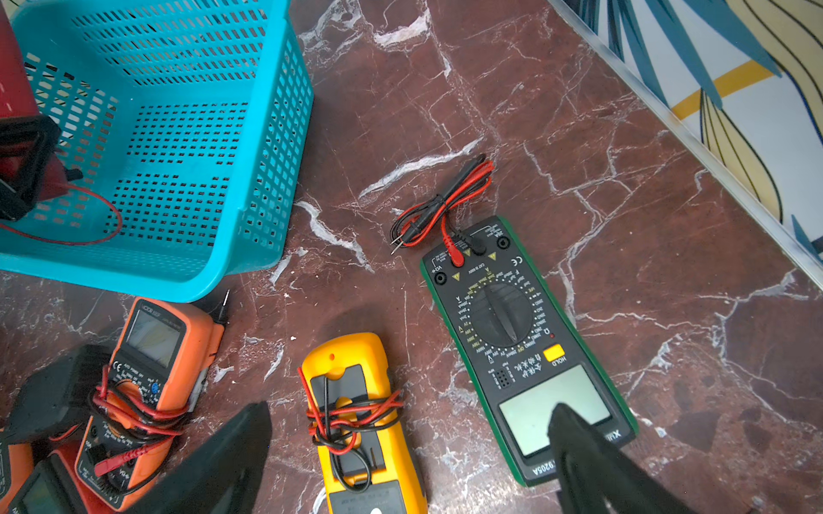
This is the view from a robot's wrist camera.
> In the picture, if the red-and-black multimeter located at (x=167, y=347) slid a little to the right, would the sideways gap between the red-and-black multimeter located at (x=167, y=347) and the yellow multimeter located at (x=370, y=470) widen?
No
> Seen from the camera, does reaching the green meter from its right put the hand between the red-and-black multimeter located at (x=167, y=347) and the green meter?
No
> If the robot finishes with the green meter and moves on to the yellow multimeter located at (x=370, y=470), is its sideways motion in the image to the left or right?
Left
